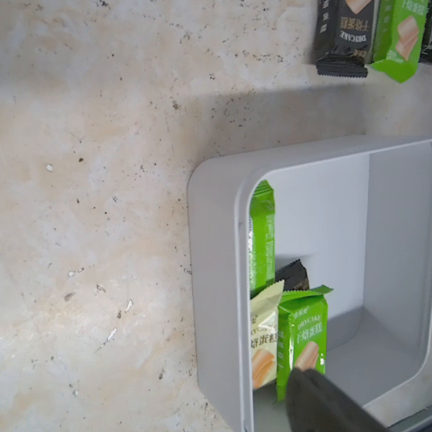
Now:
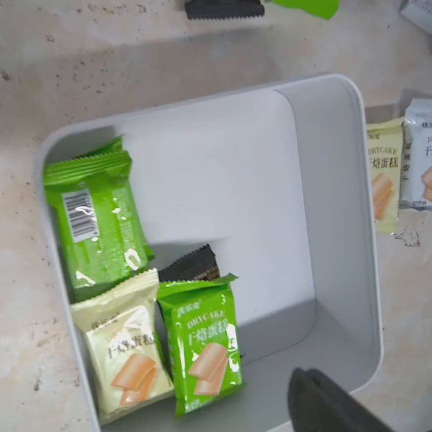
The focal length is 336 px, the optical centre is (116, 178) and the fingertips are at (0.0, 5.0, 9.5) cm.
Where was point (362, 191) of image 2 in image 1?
[431, 229]
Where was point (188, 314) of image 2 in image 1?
[299, 318]
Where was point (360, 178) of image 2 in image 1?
out of view
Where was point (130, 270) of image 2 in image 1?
[267, 281]
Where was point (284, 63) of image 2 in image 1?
[368, 114]
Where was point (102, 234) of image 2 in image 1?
[254, 250]
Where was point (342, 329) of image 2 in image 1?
[389, 333]
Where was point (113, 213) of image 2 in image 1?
[263, 233]
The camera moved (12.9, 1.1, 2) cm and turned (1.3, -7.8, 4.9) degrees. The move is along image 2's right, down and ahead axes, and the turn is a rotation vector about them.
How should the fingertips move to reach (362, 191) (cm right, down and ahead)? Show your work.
In image 1: (431, 229)
Lens distortion: small
Without the rotation = (431, 229) rotated by (-1.3, 7.8, -4.9) degrees = (536, 212)
Shift in x = 536 - 362 = 174 px
Pixels from centre = 536 - 116 = 420 px
Depth = (focal length × move right - pixels from centre × move ahead) / shift = (336 × 12.9 - 420 × 2) / 174 = (4334.4 - 840) / 174 = 3494.4 / 174 = 20.1 cm
Right of the camera = (x - centre x) × depth / focal length = (362 - 116) × 20.1 / 336 = 14.7 cm
Down from the camera = (y - centre y) × depth / focal length = (191 - 178) × 20.1 / 336 = 0.8 cm
Offset = (right, down, depth) - fingertips = (14.7, 0.8, 20.1) - (0.0, 5.0, 9.5) = (14.7, -4.2, 10.6) cm
Between the fingers? no
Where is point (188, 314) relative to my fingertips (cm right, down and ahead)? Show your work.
In image 1: (299, 318)
Lens distortion: small
Without the rotation = (299, 318) rotated by (-1.3, 7.8, -4.9) degrees = (379, 321)
Shift in x = 379 - 188 = 191 px
Pixels from centre = 379 - 116 = 263 px
Depth = (focal length × move right - pixels from centre × move ahead) / shift = (336 × 12.9 - 263 × 2) / 191 = (4334.4 - 526) / 191 = 3808.4 / 191 = 19.9 cm
Right of the camera ≈ 4.3 cm
Down from the camera ≈ 7.5 cm
Offset = (right, down, depth) - fingertips = (4.3, 7.5, 19.9) - (0.0, 5.0, 9.5) = (4.3, 2.5, 10.4) cm
Between the fingers? no
